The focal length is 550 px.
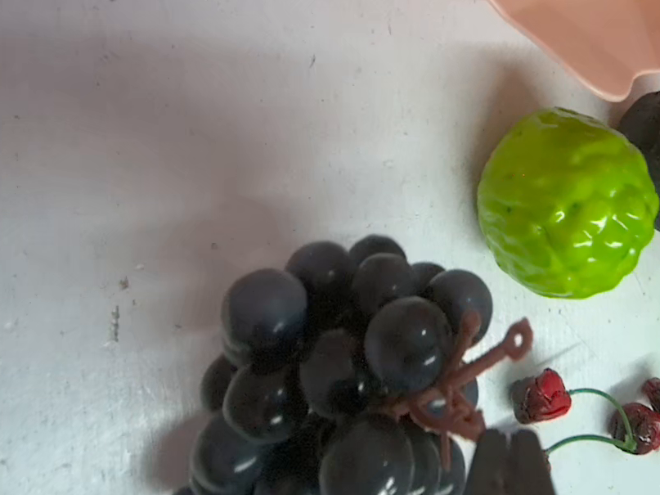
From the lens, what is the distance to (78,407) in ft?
0.657

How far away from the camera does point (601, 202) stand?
0.602 feet

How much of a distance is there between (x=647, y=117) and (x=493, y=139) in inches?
3.14

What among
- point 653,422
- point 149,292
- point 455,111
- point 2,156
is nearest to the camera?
point 2,156

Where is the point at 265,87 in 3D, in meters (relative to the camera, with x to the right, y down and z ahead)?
(-0.020, -0.052, 0.199)

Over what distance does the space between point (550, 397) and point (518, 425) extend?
0.032m

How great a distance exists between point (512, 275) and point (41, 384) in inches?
6.10

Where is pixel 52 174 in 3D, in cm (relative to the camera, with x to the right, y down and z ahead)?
(-7.3, -2.1, 18.4)

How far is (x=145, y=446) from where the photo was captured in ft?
0.689

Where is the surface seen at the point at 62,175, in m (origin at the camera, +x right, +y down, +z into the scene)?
(-0.071, -0.021, 0.185)

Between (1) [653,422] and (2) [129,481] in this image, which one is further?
(1) [653,422]

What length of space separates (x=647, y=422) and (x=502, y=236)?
15.9 centimetres

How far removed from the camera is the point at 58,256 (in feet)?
0.621

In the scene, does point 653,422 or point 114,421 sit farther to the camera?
point 653,422

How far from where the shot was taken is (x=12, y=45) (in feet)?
0.573

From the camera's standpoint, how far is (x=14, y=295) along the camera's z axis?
7.39 inches

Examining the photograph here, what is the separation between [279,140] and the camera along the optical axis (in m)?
0.204

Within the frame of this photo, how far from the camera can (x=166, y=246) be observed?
199mm

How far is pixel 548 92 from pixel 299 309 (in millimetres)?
176

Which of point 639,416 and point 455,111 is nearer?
point 455,111

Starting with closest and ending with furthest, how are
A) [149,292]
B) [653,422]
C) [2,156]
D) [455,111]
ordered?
[2,156] → [149,292] → [455,111] → [653,422]

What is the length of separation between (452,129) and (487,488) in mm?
170

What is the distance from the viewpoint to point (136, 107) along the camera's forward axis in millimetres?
187
